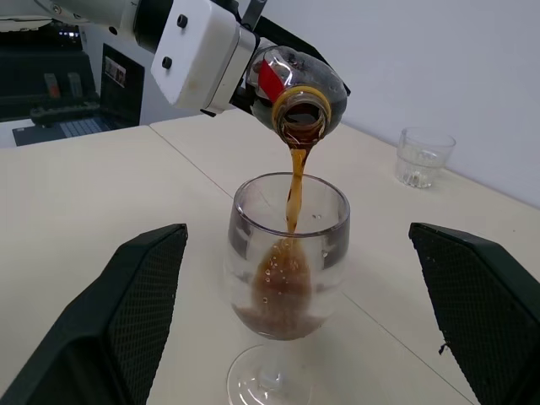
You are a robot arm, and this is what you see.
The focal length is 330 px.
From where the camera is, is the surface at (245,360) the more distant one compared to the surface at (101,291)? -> Yes.
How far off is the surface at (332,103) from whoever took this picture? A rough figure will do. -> Roughly 0.16 m.
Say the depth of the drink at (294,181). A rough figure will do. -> 0.18 m or so.
